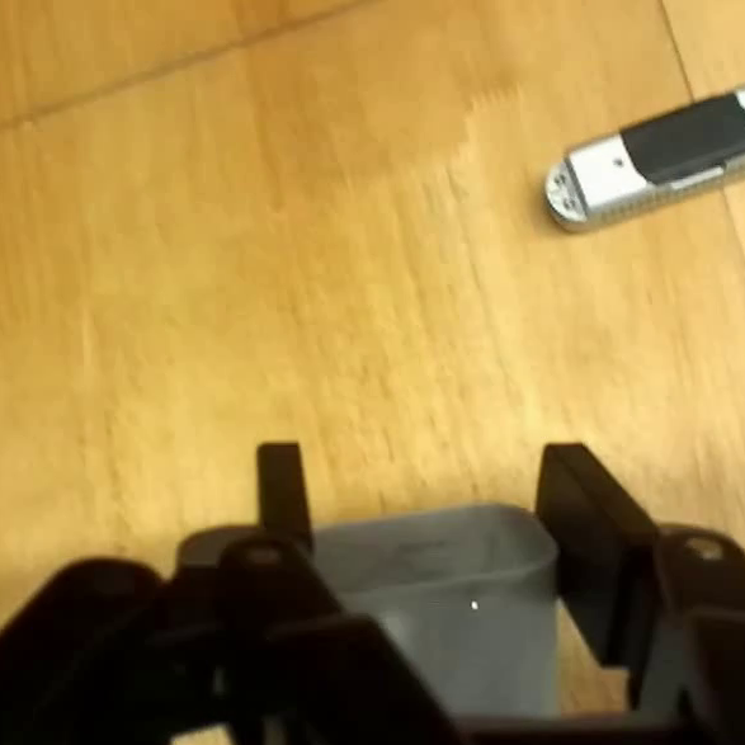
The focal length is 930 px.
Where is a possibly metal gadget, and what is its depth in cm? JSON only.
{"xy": [713, 141], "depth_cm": 31.0}
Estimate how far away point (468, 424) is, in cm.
33.4
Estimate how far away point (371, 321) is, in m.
0.349
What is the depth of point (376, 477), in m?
0.337
